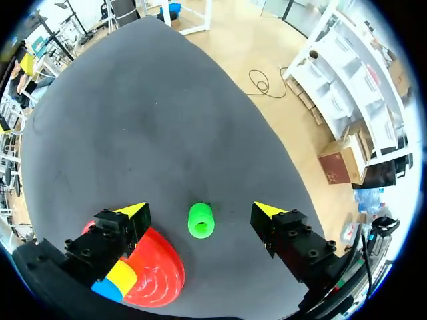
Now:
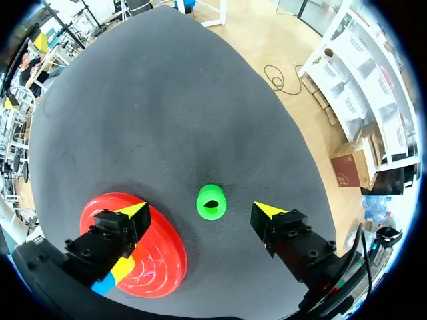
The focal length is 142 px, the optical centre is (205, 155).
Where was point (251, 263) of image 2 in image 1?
[244, 269]
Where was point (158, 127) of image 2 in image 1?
[147, 148]
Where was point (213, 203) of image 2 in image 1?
[203, 221]
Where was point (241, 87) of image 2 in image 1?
[225, 104]
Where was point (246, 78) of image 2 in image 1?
[231, 94]
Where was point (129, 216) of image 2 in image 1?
on the gripper
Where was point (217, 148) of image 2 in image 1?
[204, 167]
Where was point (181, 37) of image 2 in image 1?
[165, 51]
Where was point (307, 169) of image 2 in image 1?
[292, 179]
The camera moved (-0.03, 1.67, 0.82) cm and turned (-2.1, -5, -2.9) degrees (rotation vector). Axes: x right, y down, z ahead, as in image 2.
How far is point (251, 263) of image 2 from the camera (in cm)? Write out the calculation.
Same point in image 1: (244, 269)
Lens distortion: too large to triangulate
Depth by eye: about 13.6 cm
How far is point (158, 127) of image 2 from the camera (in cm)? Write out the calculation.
Same point in image 1: (147, 148)
Lens distortion: too large to triangulate
Depth by eye: about 16.7 cm
